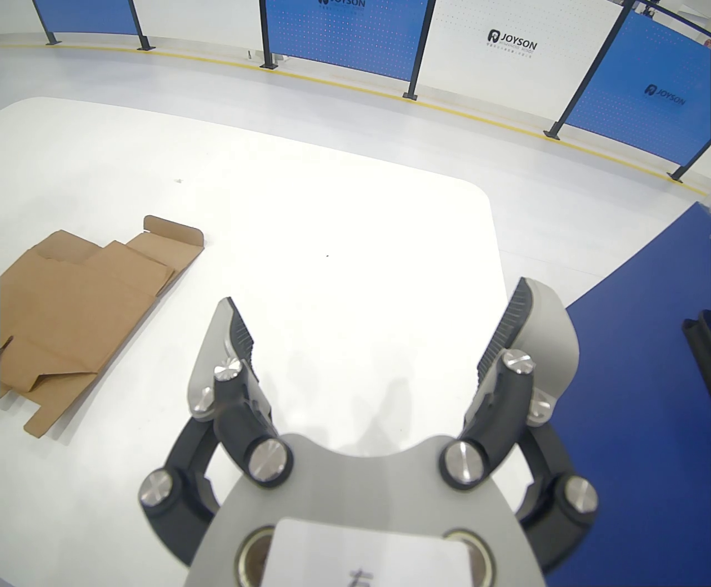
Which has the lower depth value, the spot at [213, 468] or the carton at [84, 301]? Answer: The spot at [213, 468].
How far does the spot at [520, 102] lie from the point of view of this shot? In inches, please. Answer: 96.6 inches.
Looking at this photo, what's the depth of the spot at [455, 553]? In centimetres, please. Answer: 4.4 centimetres.
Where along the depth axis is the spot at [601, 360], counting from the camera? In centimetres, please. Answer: 32.4 centimetres.
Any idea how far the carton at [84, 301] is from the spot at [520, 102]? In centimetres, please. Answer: 327.6 centimetres.
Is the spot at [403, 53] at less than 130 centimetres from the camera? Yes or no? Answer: No.
